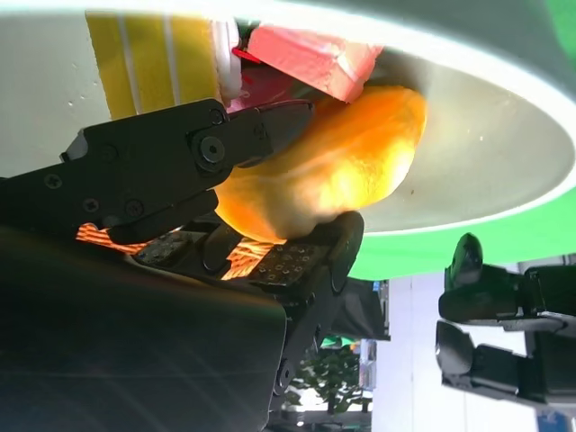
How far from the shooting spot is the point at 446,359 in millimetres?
195

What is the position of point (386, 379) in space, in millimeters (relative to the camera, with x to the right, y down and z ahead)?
(692, 1205, 2548)

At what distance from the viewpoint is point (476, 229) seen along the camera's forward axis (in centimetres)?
37.3

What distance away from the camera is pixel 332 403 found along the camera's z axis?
15.031 feet

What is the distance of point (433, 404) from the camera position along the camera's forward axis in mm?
2190

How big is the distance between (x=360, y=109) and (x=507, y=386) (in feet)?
0.61

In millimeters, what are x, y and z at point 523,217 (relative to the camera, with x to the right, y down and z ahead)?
(224, 2, 336)

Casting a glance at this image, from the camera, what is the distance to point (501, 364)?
0.20m

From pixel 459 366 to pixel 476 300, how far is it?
0.127 ft

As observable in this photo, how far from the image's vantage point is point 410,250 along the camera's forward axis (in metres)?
0.46

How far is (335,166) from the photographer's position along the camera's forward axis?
0.407ft

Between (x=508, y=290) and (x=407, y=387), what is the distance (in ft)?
8.40

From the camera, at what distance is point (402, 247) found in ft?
1.49

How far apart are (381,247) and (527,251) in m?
0.18

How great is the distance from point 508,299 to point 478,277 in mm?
19

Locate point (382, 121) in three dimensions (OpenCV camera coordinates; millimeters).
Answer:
(33, -34, 126)

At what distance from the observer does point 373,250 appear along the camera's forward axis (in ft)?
1.57
